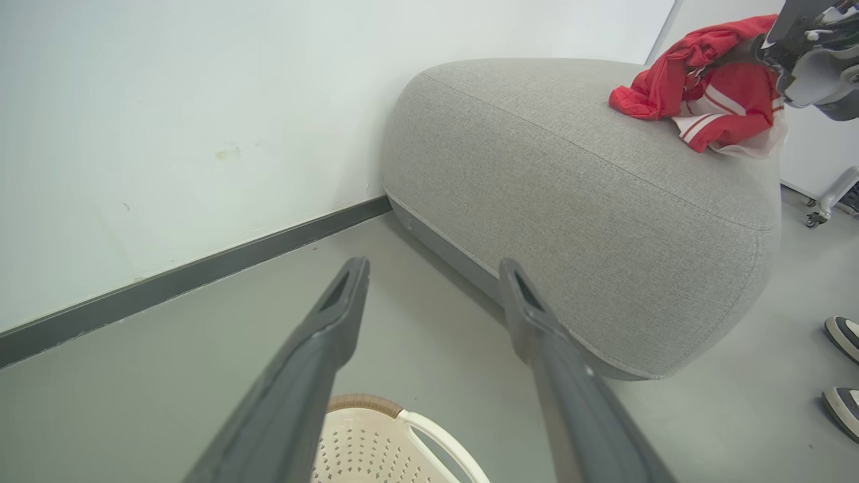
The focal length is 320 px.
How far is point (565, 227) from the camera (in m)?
0.386
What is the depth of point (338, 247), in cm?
62.9
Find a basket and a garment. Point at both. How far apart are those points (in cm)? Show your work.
Basket: at (371, 450), depth ≈ 32.2 cm
Garment: at (723, 102), depth ≈ 35.7 cm
Difference across the image ≈ 54.5 cm
Depth difference = 35.7 − 32.2 = 3.5 cm
Straight-line distance = √(difference across the image² + depth difference²) = √(54.5² + 3.5²) = 54.6 cm
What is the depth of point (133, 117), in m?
0.337
